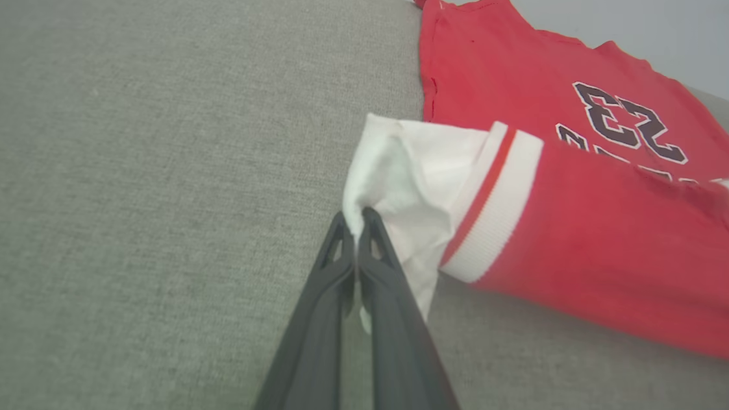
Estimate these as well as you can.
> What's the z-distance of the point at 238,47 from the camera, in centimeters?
Looks like 22.1 centimeters.
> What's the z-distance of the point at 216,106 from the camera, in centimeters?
Looks like 18.5 centimeters.
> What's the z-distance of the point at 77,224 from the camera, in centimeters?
Looks like 13.7 centimeters.
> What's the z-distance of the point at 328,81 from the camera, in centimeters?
Looks like 21.5 centimeters.
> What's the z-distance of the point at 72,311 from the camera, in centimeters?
Looks like 12.2 centimeters.
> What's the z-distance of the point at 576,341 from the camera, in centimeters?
Looks like 15.0 centimeters.
